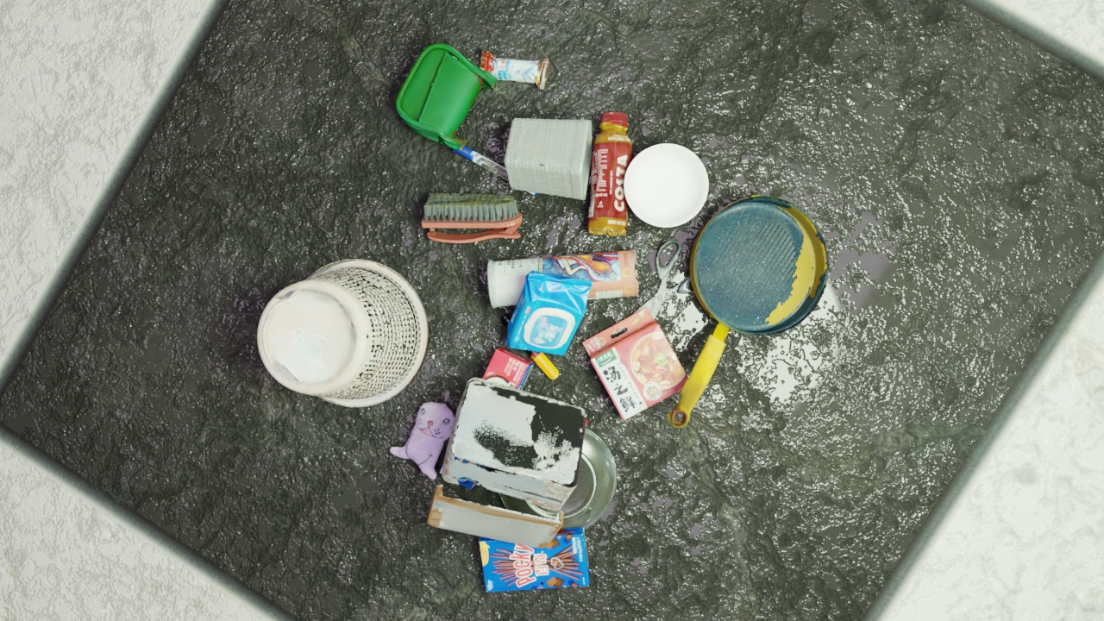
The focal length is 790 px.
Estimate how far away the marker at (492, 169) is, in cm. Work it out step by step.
Edge pixels: (457, 149), (538, 195)
True span parallel to the image plane ≈ 14.0 cm
Span in the image = √((538 − 457)² + (195 − 149)²) = 93 px
Depth = focal length × true span ÷ span in the image = 790 × 14.0 ÷ 93 = 118.9 cm
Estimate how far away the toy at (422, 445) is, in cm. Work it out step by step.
Edge pixels: (448, 406), (413, 461)
True span parallel to the image plane ≈ 9.8 cm
Span in the image = √((448 − 413)² + (461 − 406)²) = 65 px
Depth = focal length × true span ÷ span in the image = 790 × 9.8 ÷ 65 = 119.1 cm
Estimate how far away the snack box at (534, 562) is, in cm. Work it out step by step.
Edge pixels: (481, 567), (587, 556)
True span parallel to the image plane ≈ 15.8 cm
Span in the image = √((587 − 481)² + (567 − 556)²) = 107 px
Depth = focal length × true span ÷ span in the image = 790 × 15.8 ÷ 107 = 116.7 cm
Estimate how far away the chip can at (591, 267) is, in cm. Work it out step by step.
Edge pixels: (487, 284), (637, 273)
True span parallel to the image plane ≈ 21.9 cm
Span in the image = √((637 − 487)² + (284 − 273)²) = 150 px
Depth = focal length × true span ÷ span in the image = 790 × 21.9 ÷ 150 = 115.3 cm
